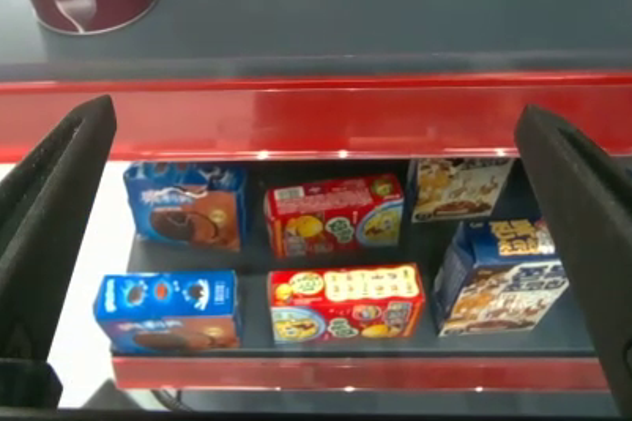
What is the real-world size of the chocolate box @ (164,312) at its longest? 12.8 centimeters, roughly.
